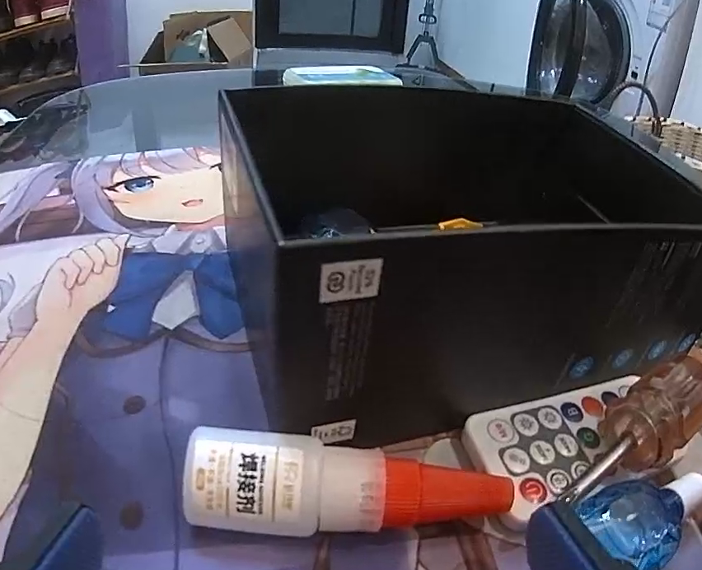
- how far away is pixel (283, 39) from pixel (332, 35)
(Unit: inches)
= 9.9
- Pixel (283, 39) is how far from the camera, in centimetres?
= 240.9
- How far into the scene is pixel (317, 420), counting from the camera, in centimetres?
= 12.8
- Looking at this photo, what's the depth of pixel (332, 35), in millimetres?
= 2446
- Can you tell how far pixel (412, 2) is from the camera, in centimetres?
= 235.4
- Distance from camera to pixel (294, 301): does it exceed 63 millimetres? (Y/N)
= Y
